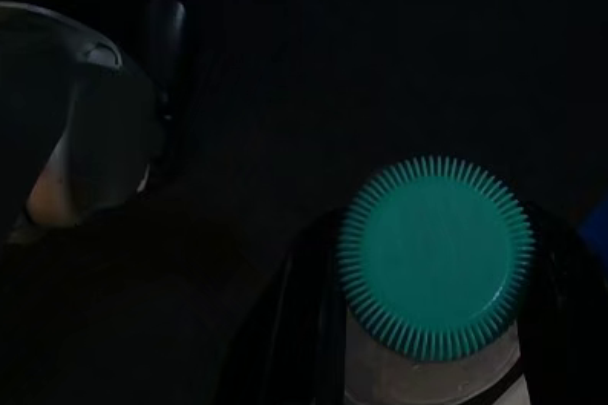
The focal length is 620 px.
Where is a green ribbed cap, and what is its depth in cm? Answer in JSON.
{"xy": [437, 238], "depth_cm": 8.7}
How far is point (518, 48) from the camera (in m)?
0.600
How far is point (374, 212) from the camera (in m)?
0.089
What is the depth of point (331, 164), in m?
0.599
